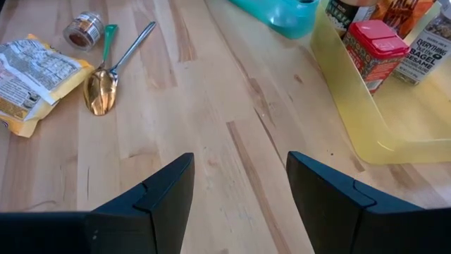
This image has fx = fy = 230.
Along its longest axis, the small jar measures 6cm.
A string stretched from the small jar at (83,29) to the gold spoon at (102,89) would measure 11cm.
